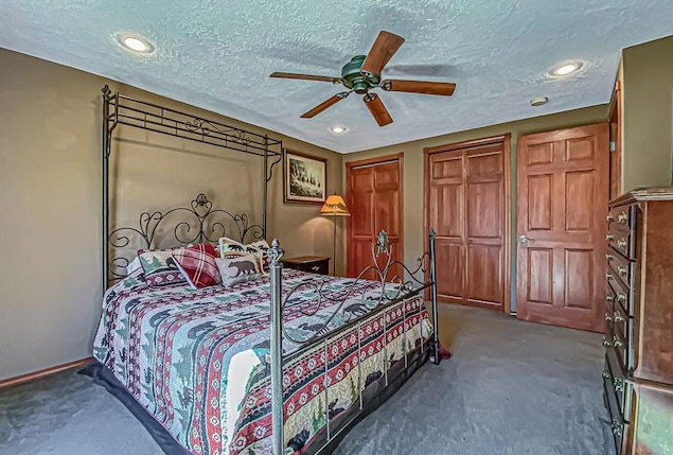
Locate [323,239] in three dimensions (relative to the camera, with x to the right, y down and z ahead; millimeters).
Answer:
(-219, 200, 5177)

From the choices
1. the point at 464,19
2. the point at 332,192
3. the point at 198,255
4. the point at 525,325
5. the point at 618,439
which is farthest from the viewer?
the point at 332,192

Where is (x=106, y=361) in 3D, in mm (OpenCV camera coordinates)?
(-1679, 974, 2194)

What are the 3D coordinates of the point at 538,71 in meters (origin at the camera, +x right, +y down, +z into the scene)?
(1.74, -1.34, 2.57)

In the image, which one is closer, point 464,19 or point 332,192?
point 464,19

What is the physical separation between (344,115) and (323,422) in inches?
123

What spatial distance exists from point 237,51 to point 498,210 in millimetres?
3577

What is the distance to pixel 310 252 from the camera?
4892mm

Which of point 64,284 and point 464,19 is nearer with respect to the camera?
point 464,19

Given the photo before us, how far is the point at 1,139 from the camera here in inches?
84.6

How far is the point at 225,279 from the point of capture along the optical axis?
260 centimetres

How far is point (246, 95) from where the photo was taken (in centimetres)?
303

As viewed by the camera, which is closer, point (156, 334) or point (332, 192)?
point (156, 334)

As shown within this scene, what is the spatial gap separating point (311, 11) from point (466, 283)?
383 cm

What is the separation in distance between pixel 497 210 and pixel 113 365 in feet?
14.3

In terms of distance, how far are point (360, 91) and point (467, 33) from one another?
0.80m

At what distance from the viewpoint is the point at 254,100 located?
3136mm

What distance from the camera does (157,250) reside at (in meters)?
2.65

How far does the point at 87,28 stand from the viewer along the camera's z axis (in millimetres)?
1969

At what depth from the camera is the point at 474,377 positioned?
233cm

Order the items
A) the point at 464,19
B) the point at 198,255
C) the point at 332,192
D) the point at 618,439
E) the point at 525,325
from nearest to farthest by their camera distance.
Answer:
the point at 618,439
the point at 464,19
the point at 198,255
the point at 525,325
the point at 332,192

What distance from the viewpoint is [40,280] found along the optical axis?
2321mm

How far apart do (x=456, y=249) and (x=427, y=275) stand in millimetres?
562
